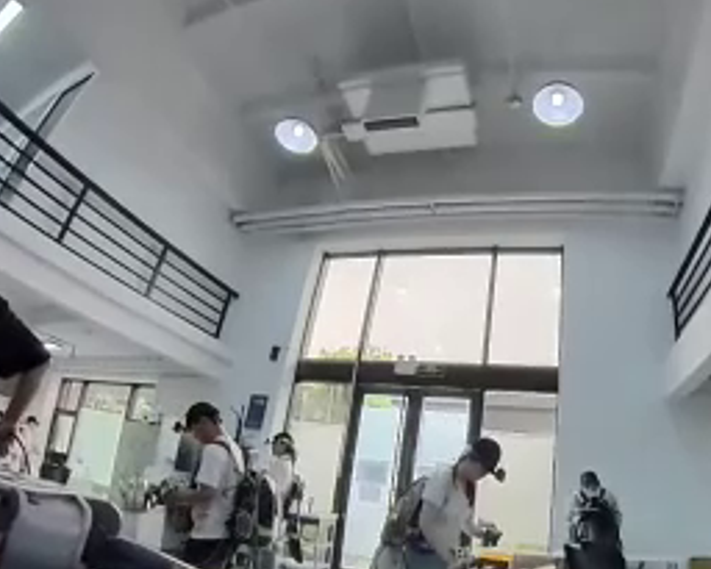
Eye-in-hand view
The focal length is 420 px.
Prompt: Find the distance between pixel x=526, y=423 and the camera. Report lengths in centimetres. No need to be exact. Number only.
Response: 404

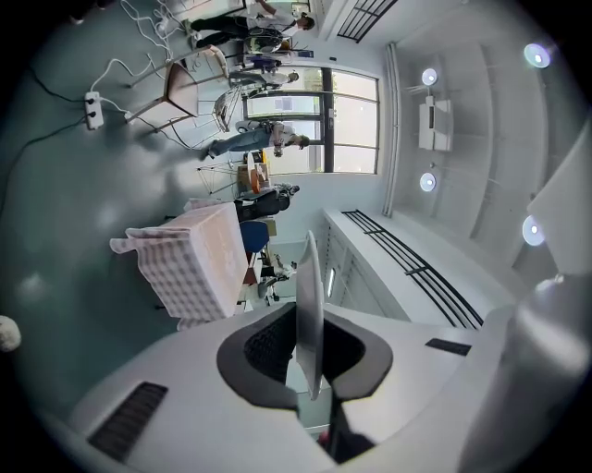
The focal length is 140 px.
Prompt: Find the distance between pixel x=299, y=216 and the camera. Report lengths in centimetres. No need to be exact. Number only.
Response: 442

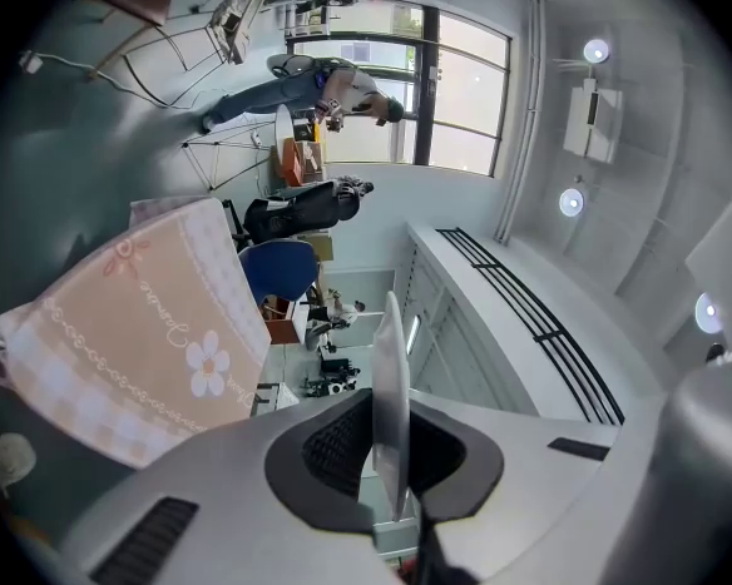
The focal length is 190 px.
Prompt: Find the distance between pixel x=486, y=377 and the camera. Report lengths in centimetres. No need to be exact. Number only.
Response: 186

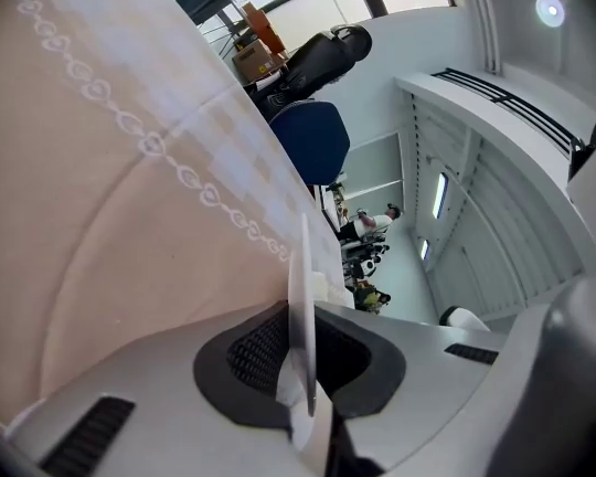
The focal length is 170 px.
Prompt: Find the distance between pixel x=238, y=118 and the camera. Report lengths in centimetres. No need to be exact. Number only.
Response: 15

